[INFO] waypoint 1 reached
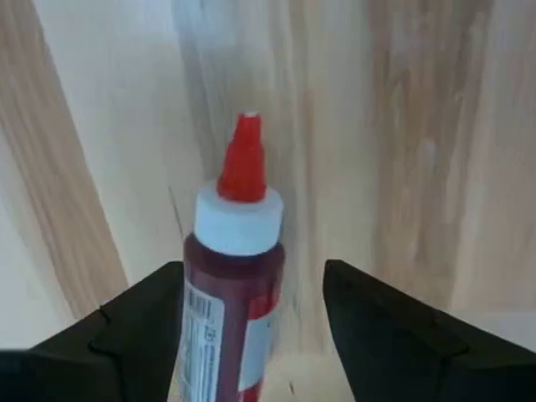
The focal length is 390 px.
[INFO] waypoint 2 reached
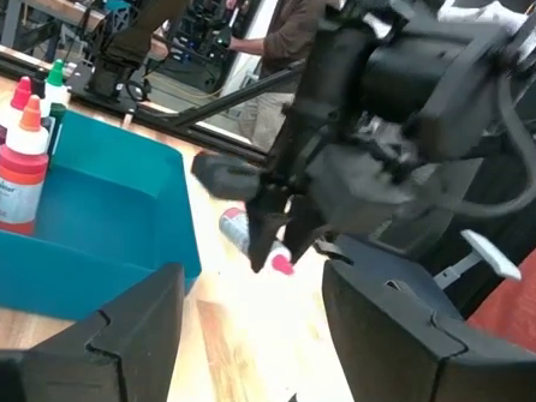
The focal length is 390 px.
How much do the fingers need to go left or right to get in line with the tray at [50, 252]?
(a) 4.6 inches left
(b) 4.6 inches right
(a) 4.6 inches left
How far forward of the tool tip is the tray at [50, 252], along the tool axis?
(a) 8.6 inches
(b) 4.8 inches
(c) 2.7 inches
(b) 4.8 inches
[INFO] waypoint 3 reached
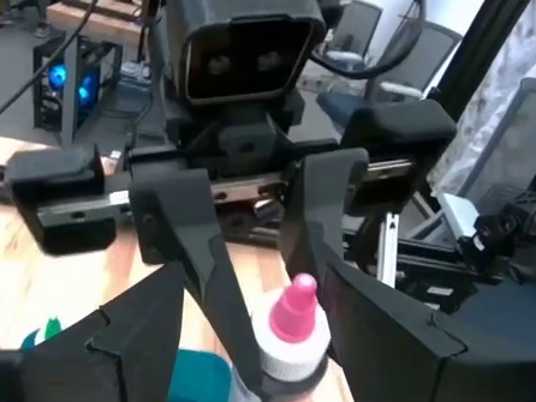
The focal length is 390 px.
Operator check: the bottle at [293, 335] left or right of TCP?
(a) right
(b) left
(a) right
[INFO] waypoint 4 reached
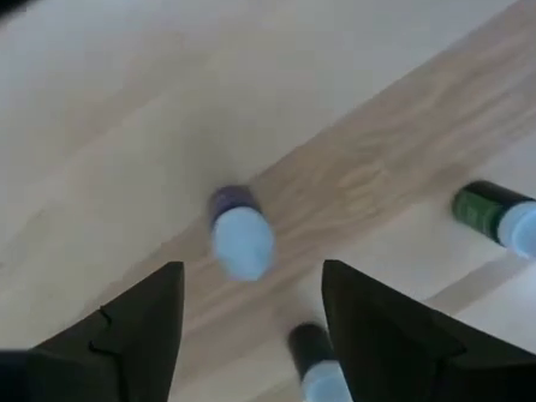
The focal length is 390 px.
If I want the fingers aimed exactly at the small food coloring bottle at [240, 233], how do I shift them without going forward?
0.2 inches left / 0.4 inches up
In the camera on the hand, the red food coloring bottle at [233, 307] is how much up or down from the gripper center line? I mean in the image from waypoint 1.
0.3 inches down
